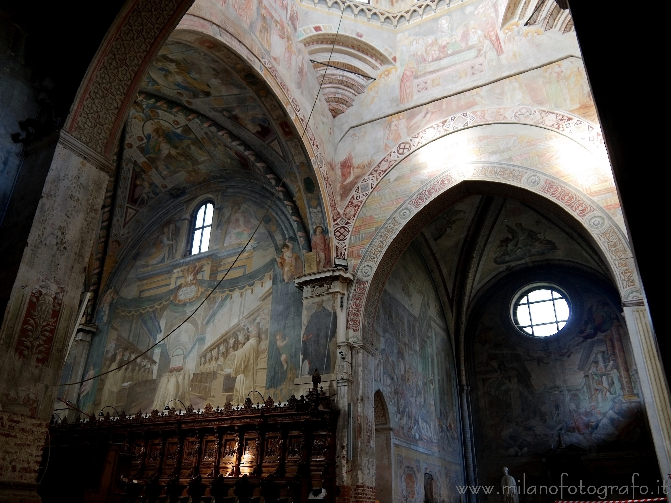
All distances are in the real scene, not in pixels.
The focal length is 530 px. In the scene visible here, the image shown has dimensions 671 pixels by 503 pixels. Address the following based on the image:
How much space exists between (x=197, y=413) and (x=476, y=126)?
8.82m

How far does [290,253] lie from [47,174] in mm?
8518

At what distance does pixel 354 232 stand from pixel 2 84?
8.05m

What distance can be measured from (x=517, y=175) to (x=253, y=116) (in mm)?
6009

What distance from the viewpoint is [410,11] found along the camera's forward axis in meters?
14.0

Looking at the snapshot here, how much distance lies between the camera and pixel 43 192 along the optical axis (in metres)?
4.93

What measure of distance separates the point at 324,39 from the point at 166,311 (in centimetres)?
832

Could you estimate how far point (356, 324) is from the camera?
36.9 ft

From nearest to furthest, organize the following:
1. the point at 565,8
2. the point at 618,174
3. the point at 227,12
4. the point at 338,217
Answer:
1. the point at 618,174
2. the point at 565,8
3. the point at 227,12
4. the point at 338,217

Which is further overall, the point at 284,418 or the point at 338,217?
the point at 338,217

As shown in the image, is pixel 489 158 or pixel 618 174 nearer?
pixel 618 174

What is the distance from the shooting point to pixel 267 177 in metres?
13.4

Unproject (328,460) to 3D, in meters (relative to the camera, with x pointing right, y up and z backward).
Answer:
(-0.13, -3.93, -10.00)

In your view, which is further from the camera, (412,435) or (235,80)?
(412,435)

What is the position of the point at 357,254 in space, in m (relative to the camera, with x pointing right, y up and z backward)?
(0.49, -0.07, -12.06)

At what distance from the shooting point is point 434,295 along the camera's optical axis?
17.8 meters

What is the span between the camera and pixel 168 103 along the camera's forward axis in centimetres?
1284

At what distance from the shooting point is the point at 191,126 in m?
13.6

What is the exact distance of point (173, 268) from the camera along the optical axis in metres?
15.3

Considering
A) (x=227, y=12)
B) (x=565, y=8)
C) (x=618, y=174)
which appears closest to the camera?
(x=618, y=174)

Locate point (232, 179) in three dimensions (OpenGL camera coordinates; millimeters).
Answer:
(-2957, 2046, -15258)

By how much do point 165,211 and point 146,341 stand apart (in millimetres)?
4066

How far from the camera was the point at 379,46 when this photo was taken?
1370cm
